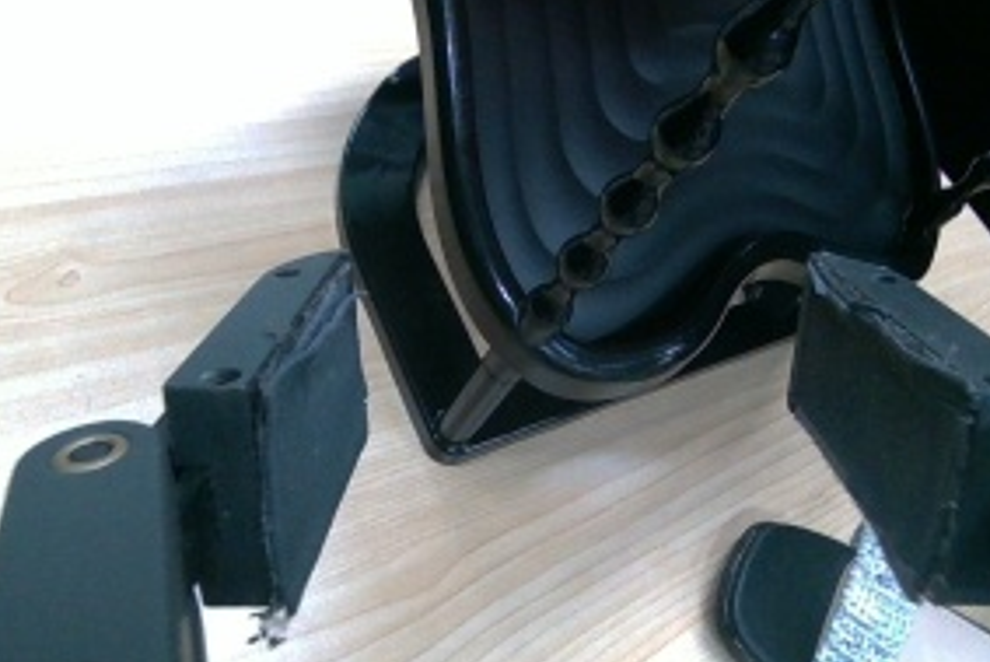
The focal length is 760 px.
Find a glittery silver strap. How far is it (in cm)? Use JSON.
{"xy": [858, 649], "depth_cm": 33.4}
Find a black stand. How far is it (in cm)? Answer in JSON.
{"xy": [666, 124], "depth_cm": 18.2}
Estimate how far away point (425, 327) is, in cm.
36.0
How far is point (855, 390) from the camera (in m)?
0.092
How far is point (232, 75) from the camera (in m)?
0.399
